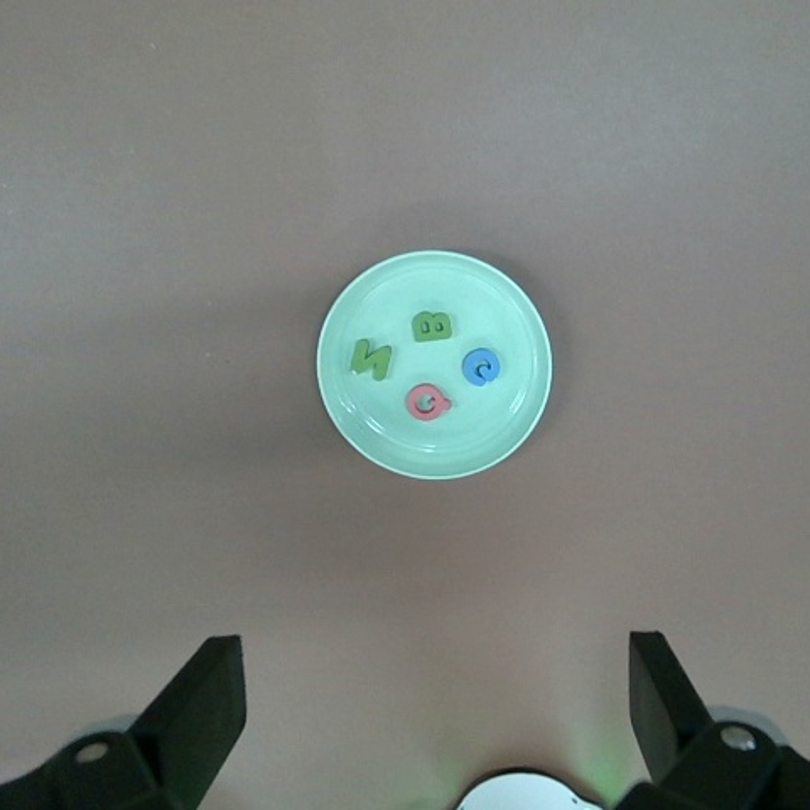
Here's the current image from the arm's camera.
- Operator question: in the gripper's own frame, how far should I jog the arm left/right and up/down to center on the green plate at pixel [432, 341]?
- left by 26 mm; up by 70 mm
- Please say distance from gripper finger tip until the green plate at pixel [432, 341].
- 420 mm
